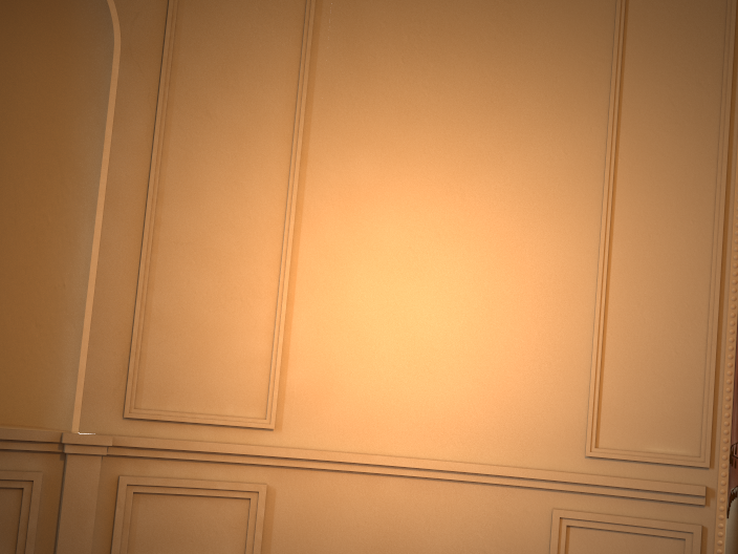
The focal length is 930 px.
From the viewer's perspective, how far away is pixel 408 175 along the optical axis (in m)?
4.72

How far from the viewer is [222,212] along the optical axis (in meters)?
4.54

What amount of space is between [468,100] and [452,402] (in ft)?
5.02

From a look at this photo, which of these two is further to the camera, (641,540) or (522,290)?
(522,290)

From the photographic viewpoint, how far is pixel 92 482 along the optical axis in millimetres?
4141

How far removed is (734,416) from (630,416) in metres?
0.48

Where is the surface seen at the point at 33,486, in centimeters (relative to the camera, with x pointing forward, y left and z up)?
(404, 147, -91)

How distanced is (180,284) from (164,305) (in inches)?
5.0

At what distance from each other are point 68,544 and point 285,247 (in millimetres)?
1688

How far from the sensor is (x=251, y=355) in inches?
177

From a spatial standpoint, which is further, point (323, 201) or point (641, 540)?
point (323, 201)

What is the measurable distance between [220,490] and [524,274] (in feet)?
5.95

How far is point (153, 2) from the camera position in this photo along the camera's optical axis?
4.53m

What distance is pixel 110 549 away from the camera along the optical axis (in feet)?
13.7

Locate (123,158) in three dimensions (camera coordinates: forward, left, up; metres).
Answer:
(4.39, 1.14, 0.54)

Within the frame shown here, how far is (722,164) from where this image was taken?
4408mm

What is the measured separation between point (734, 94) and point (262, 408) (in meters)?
2.71

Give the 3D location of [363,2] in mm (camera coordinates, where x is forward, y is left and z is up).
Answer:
(4821, 27, 1385)

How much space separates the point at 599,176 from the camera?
4613mm

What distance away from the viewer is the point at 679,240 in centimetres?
444

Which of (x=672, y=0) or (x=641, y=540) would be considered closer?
(x=641, y=540)
